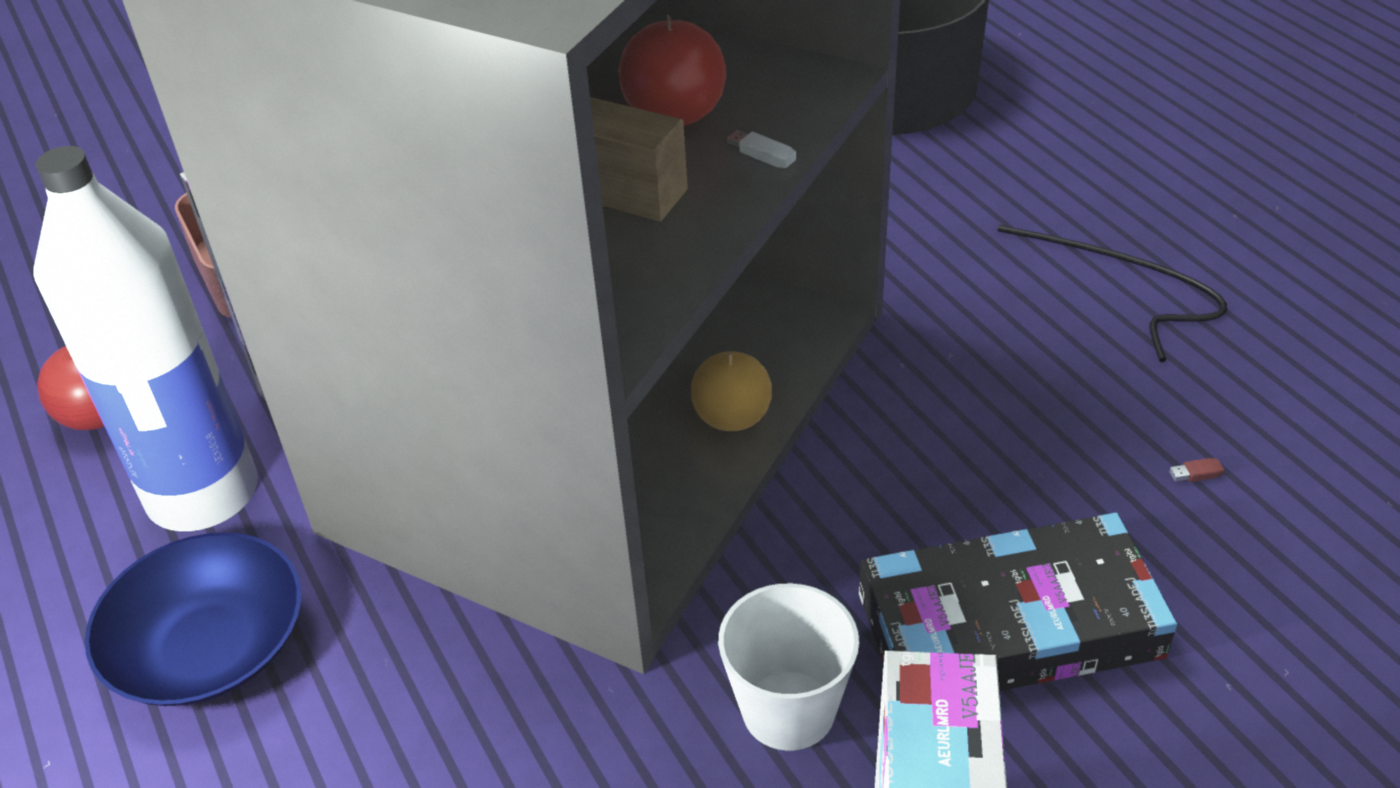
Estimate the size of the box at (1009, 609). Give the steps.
Real size ≈ 19.3 cm
Edges: (873, 635), (1155, 583)
Size in pixels = sqrt((1155 - 873)^2 + (635 - 583)^2) = 287 px
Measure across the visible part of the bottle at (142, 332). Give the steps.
Real size ≈ 8.6 cm
Edges: (76, 364), (194, 308)
Size in pixels = sqrt((194 - 76)^2 + (364 - 308)^2) = 131 px
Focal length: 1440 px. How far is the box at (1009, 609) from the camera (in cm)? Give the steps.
Depth = focal length * real size / size in pixels = 1440 * 19.3 / 287 = 96.8 cm
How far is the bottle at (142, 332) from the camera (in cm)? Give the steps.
Depth = focal length * real size / size in pixels = 1440 * 8.6 / 131 = 94.5 cm
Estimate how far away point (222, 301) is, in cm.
126.4
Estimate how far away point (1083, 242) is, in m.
1.30
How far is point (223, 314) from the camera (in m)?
1.28
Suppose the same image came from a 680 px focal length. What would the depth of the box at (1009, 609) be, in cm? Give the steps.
Depth = focal length * real size / size in pixels = 680 * 19.3 / 287 = 45.7 cm
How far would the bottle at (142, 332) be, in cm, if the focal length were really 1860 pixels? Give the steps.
Depth = focal length * real size / size in pixels = 1860 * 8.6 / 131 = 122.1 cm
